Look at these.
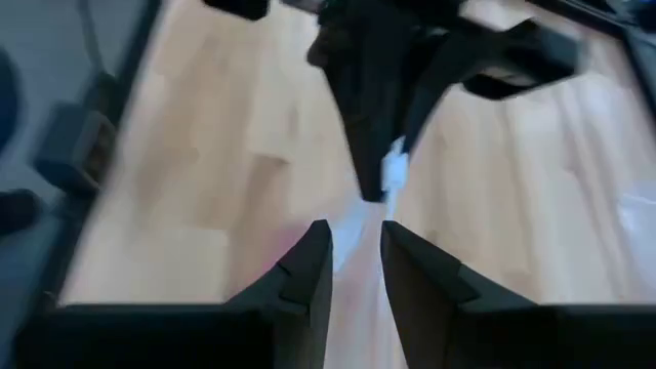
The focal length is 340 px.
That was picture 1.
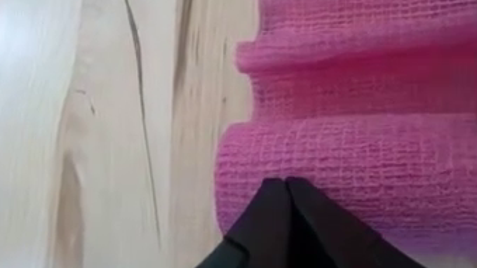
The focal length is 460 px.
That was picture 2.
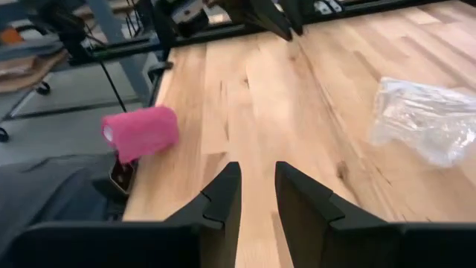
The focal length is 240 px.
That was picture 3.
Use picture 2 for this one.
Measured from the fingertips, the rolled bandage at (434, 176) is 3 cm away.
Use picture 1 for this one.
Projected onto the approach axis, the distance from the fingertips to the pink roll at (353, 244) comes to 16 cm.
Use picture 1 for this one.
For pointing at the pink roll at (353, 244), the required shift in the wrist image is down.
